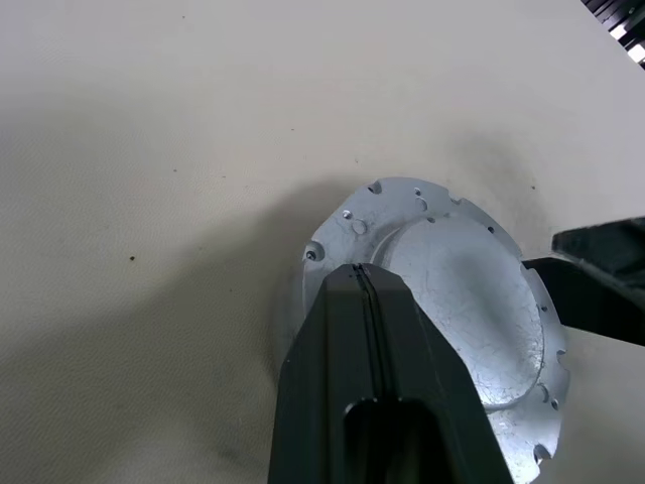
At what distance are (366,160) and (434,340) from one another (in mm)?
116

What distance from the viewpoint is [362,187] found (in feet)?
0.412

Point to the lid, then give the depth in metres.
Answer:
(454,293), 0.113 metres

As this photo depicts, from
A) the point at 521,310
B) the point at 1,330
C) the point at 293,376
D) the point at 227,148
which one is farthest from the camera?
the point at 227,148

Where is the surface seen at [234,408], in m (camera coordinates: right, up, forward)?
(-0.024, -0.045, 0.108)

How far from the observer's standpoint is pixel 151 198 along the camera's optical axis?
0.401 feet

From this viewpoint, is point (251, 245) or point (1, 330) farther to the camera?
point (251, 245)

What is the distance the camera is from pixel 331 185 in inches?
6.18

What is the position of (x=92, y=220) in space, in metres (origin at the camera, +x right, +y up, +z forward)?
(-0.066, 0.007, 0.112)

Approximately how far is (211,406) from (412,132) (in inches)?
5.98

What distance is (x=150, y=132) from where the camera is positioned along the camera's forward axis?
0.132 meters

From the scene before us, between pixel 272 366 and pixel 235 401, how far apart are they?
0.014 m

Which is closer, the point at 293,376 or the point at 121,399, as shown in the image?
the point at 293,376

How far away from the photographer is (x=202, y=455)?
0.100 m

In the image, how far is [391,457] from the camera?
61 mm

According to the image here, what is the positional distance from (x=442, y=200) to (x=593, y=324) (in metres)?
0.081

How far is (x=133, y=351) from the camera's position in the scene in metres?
0.103

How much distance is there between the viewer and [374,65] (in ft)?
0.669
